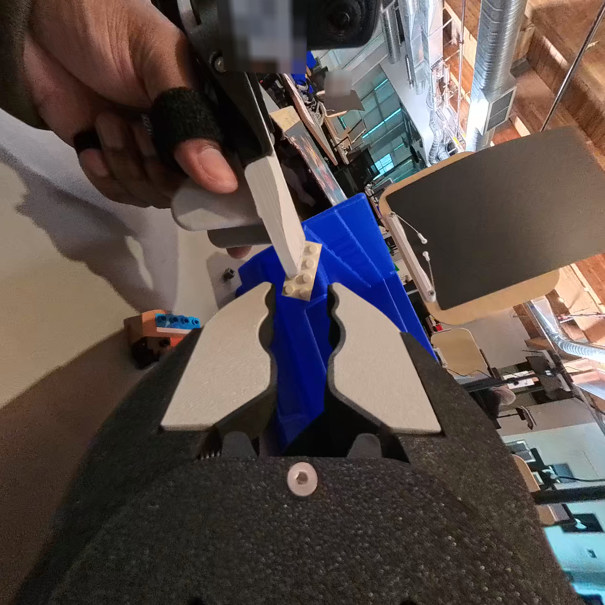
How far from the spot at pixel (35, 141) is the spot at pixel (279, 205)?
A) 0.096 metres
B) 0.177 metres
B
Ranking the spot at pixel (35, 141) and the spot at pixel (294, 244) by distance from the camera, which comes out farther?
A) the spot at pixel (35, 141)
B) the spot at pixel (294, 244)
A
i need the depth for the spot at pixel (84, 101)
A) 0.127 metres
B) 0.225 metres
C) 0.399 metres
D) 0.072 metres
A
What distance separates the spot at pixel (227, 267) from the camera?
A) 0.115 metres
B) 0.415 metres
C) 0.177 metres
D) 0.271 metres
D
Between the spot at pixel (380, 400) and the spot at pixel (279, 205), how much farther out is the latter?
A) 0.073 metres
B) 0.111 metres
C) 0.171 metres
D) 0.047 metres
D
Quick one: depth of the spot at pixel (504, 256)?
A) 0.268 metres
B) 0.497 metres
B
